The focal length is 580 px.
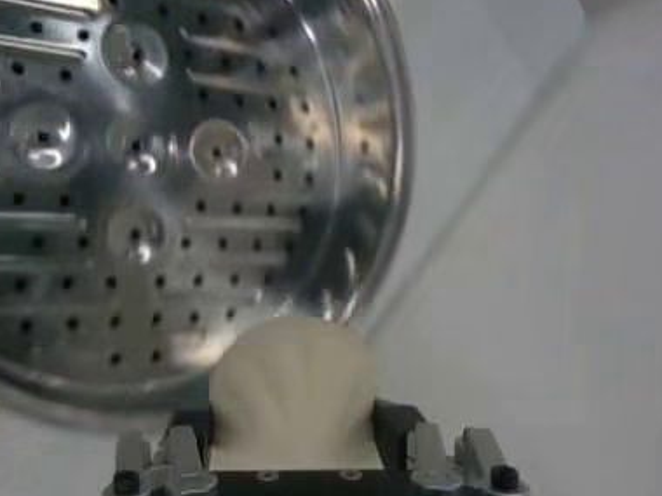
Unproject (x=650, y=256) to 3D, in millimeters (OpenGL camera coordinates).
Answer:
(441, -14, -845)

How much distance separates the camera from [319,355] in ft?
0.765

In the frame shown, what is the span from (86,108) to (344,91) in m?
0.158

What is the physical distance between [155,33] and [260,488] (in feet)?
0.907

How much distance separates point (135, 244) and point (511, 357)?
0.519 m

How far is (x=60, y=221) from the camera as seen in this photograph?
30.9 centimetres

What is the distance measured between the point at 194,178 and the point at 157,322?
9.1 centimetres

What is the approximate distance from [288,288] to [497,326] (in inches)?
15.37

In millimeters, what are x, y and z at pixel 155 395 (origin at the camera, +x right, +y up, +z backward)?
(-104, -88, -327)

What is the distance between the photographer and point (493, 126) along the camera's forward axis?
2.275 feet

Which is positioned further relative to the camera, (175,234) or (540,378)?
(540,378)

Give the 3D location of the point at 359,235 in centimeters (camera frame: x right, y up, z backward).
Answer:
(1.7, 0.7, -37.0)

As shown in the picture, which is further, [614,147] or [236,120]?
[614,147]

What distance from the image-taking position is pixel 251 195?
0.368 m

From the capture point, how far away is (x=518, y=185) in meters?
0.712

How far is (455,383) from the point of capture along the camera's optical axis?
26.02 inches

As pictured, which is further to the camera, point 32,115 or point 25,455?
point 25,455

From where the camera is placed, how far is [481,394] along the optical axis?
0.681 metres

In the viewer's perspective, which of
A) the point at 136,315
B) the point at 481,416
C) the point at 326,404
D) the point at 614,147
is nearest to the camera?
the point at 326,404

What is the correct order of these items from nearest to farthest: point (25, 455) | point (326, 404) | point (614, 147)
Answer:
point (326, 404) < point (25, 455) < point (614, 147)

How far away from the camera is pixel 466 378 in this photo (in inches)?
26.34

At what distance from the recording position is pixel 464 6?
666mm

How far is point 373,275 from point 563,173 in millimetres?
492
